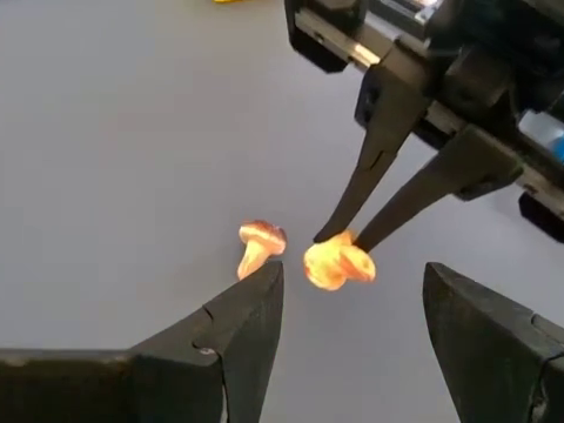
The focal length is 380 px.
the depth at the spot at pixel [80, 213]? 22.3 cm.
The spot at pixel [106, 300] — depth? 19.7 cm.
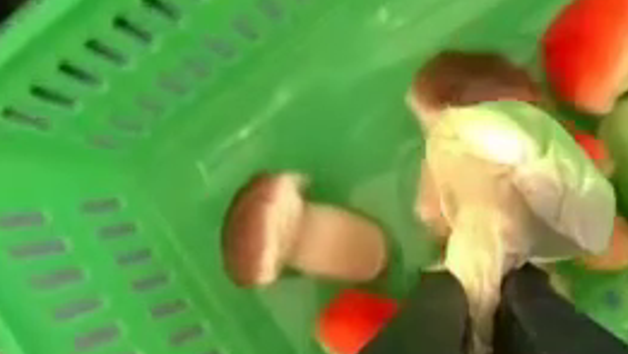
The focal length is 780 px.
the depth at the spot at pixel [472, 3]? 17.7 cm.
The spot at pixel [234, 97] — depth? 19.1 cm.
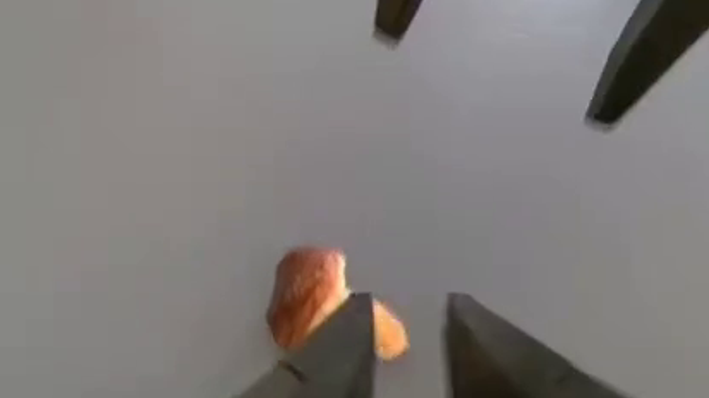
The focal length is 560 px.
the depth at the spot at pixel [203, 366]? 13.5 cm.
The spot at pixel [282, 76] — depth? 19.1 cm.
